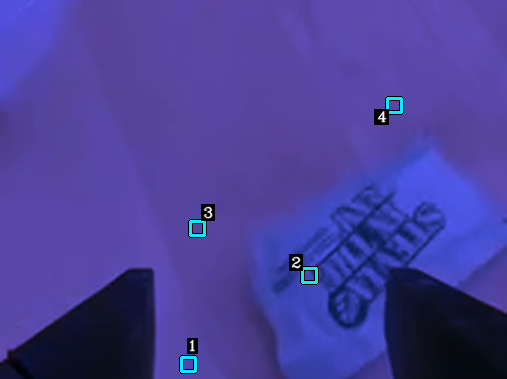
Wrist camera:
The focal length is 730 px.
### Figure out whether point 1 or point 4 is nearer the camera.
point 1

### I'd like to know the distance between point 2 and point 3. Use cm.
2.5 cm

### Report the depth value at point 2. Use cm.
14.5 cm

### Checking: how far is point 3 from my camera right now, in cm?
15.1 cm

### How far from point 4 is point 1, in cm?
7.7 cm

